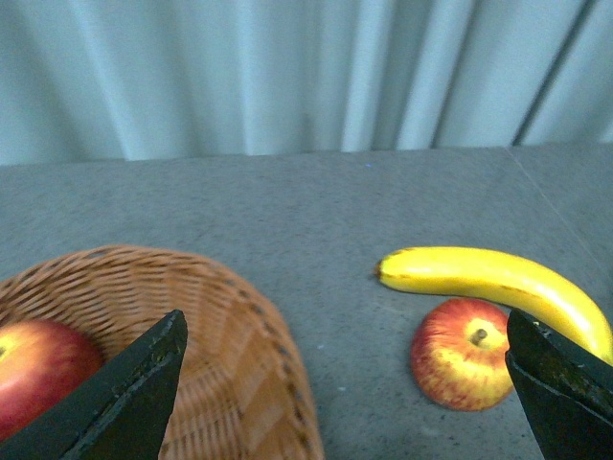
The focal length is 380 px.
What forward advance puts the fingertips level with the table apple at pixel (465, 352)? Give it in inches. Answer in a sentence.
Counting only the direction the gripper points, the table apple at pixel (465, 352) is ahead of the jaw tips by 3.6 in.
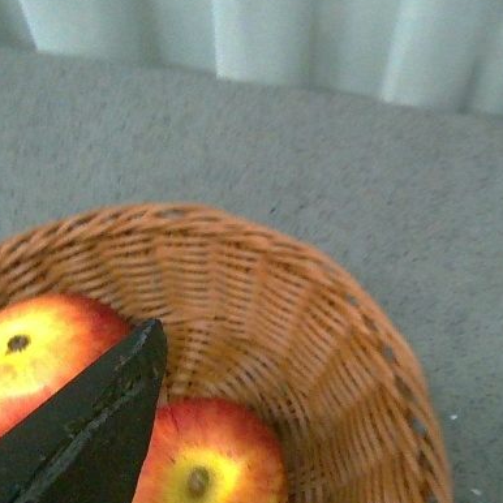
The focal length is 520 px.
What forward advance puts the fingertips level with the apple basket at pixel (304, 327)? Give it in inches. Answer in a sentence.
Counting only the direction the gripper points, the apple basket at pixel (304, 327) is ahead of the jaw tips by 4.3 in.
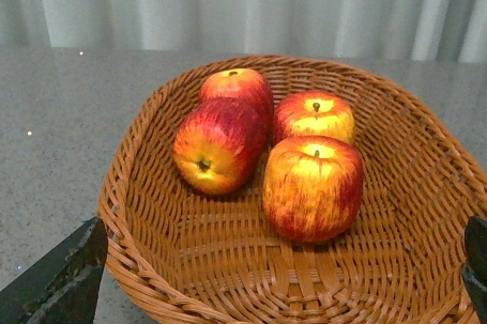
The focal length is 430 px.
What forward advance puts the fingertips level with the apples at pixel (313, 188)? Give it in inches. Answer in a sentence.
Counting only the direction the gripper points, the apples at pixel (313, 188) is ahead of the jaw tips by 5.0 in.
